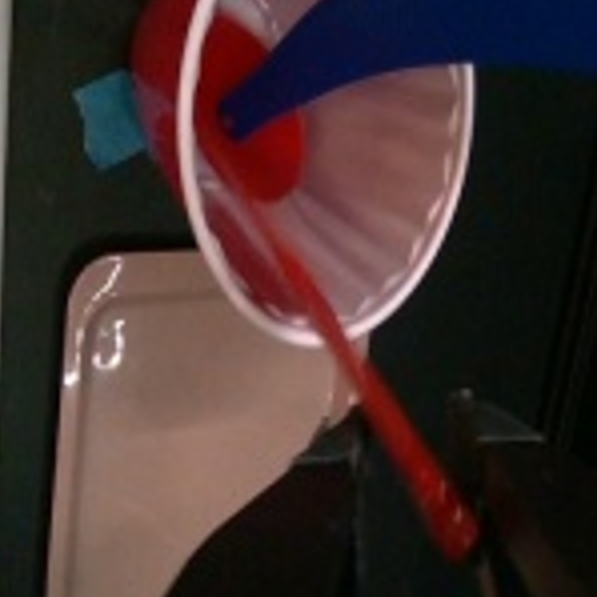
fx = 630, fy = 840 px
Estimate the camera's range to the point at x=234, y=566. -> I'd say 8.3 cm.
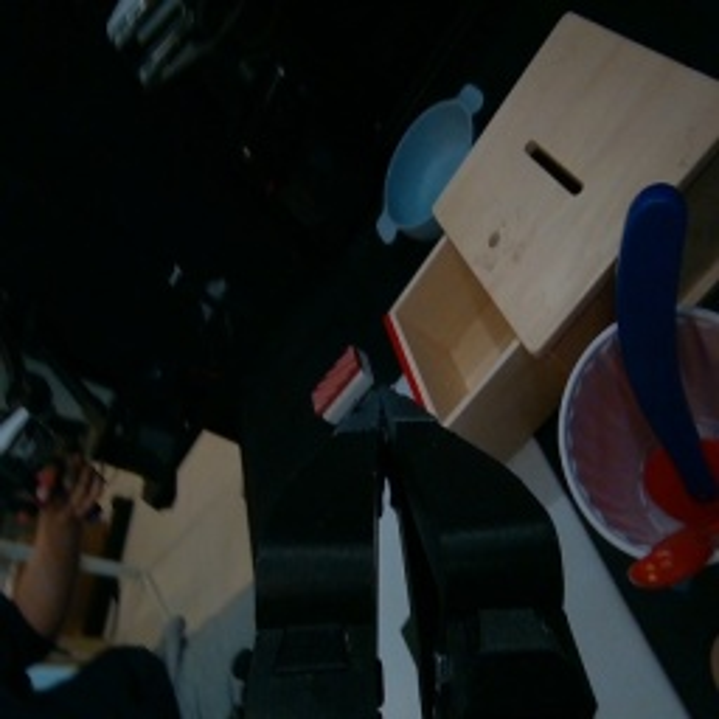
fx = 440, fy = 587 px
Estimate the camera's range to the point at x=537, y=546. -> I'd say 7.2 cm.
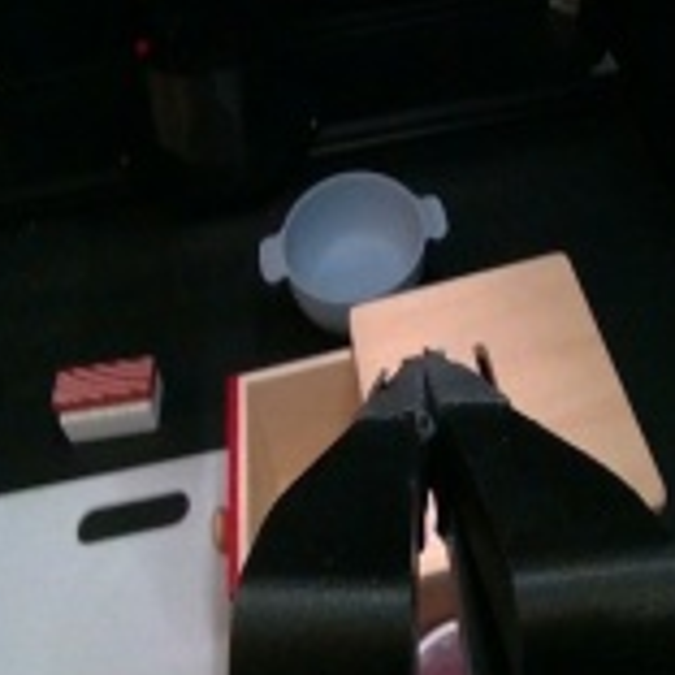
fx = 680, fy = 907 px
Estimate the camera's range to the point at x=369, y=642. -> I'd say 7.1 cm.
